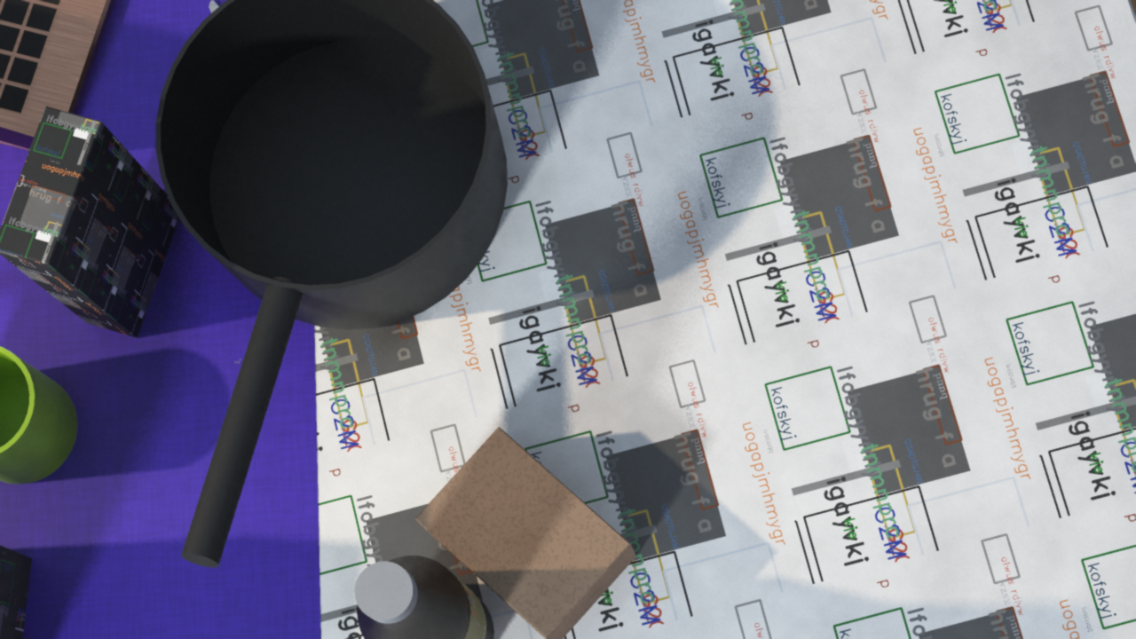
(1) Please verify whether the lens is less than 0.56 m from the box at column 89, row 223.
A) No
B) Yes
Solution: A
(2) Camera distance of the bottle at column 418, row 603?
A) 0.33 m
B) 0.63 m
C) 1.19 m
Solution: C
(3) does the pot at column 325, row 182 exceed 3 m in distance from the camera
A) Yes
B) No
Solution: B
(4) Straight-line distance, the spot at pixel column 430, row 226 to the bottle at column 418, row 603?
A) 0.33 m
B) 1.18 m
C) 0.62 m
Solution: A
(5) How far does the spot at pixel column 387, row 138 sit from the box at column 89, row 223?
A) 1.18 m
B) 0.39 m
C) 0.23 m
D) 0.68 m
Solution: C
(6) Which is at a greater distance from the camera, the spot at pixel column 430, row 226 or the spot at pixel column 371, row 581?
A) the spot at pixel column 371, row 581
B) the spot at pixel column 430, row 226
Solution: B
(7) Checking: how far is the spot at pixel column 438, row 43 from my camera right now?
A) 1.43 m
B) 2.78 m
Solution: A
